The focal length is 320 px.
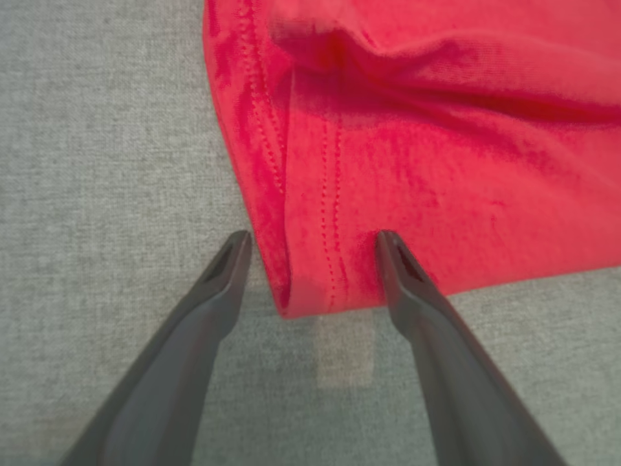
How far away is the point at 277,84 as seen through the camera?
0.103 metres

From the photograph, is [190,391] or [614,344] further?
[614,344]

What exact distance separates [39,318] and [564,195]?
0.569 ft

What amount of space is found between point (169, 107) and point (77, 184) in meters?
0.038

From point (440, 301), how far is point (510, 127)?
0.236 ft

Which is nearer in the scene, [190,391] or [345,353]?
[190,391]

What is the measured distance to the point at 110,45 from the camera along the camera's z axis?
10.2 centimetres

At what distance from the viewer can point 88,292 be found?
0.297ft

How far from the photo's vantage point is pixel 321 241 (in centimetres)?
9.8

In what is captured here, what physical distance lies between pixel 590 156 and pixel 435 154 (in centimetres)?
6.1

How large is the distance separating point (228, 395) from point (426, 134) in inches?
4.11

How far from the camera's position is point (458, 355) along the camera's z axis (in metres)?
0.065

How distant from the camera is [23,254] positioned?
0.294ft

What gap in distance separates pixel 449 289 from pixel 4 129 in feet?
0.499

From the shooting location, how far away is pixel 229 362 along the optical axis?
0.093 m

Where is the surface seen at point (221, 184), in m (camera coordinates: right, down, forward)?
(-0.028, -0.016, 0.099)

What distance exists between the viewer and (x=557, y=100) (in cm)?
10.4

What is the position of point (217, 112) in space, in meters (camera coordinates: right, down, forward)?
(-0.031, -0.040, 0.101)

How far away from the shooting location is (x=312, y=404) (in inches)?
3.75

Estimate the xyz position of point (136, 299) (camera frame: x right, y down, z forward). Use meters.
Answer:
(-0.051, 0.020, 0.092)

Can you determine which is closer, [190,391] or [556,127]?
[190,391]
